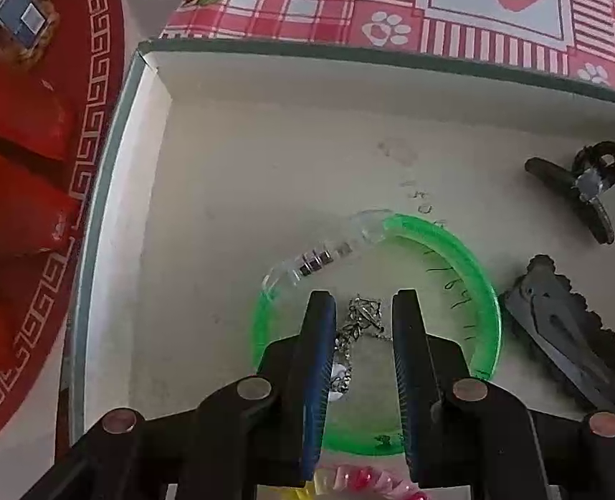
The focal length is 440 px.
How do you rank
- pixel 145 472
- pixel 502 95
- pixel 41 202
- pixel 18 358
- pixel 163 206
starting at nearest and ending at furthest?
pixel 145 472
pixel 502 95
pixel 163 206
pixel 41 202
pixel 18 358

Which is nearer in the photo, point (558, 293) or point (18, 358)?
point (558, 293)

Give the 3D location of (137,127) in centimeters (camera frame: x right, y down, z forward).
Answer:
(-5.7, -3.8, 13.5)

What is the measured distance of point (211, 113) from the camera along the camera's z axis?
153mm

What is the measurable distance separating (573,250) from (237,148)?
0.416ft

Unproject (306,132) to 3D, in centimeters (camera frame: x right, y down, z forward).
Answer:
(-0.1, -4.1, 15.1)

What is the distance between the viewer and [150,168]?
14.9 cm

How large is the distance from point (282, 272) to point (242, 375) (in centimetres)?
3.9

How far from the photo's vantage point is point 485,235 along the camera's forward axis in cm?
14.2

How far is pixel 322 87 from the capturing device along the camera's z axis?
5.49 inches

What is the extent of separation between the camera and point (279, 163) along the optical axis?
150 mm

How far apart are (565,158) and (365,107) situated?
0.257ft

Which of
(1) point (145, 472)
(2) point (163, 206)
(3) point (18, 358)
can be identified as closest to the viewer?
(1) point (145, 472)

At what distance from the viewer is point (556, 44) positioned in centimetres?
15.7

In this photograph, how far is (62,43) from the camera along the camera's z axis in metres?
0.388

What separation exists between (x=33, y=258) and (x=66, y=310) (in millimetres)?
59

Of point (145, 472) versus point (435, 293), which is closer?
point (145, 472)

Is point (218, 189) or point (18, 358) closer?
point (218, 189)

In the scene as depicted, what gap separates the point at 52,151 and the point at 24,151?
51mm

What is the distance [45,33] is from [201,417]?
47.3cm

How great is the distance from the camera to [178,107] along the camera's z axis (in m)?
0.154

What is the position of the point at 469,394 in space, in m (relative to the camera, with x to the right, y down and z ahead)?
(0.030, 0.028, 0.077)

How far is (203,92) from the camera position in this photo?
147 mm
